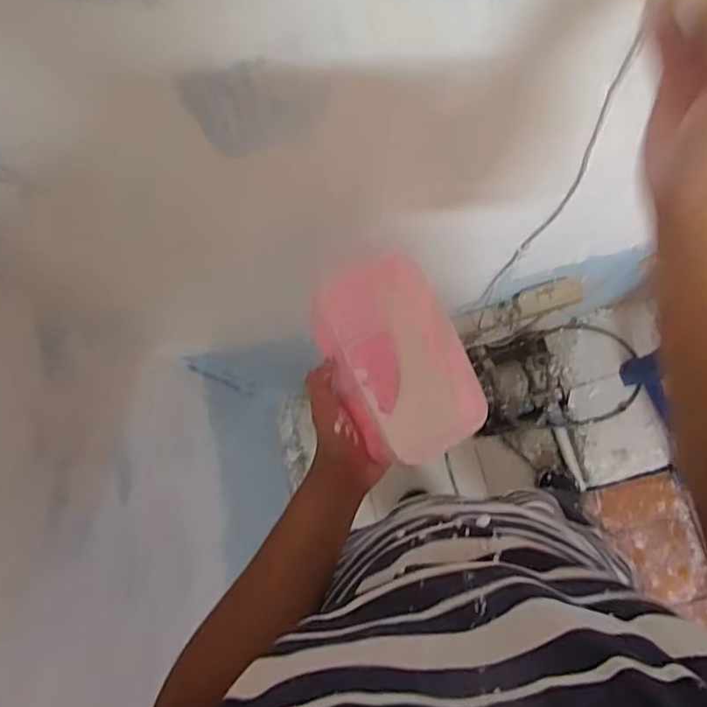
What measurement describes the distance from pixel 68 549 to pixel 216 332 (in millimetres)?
287

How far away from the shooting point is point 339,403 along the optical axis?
544 millimetres

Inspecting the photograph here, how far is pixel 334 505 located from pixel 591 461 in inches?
45.17

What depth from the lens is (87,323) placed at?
2.233ft

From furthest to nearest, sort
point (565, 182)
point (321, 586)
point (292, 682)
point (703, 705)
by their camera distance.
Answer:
point (565, 182) > point (321, 586) > point (292, 682) > point (703, 705)

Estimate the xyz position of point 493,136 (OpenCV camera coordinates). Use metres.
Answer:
(0.146, -0.228, 0.558)

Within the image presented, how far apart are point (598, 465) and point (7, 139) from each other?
1418mm

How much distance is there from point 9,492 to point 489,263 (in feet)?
2.414

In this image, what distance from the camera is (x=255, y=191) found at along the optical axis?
739mm

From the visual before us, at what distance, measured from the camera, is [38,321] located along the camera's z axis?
636 millimetres

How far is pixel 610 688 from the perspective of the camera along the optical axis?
0.824 ft

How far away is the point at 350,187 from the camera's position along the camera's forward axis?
2.597 ft

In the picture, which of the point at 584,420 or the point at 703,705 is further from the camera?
the point at 584,420

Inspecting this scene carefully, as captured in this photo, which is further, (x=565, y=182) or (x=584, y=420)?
(x=584, y=420)

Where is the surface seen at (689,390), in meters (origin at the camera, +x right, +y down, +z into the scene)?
(0.227, 0.025, 0.365)

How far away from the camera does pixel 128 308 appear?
70.7 centimetres

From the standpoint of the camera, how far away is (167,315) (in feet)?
2.435

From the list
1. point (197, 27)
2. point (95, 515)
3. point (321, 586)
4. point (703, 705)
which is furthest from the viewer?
point (95, 515)

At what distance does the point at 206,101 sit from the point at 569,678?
0.437 m

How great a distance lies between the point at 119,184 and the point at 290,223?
226 millimetres

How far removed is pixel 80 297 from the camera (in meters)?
0.659

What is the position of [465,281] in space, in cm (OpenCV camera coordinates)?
(21.3, -13.9, 105.1)

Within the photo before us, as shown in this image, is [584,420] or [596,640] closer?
[596,640]
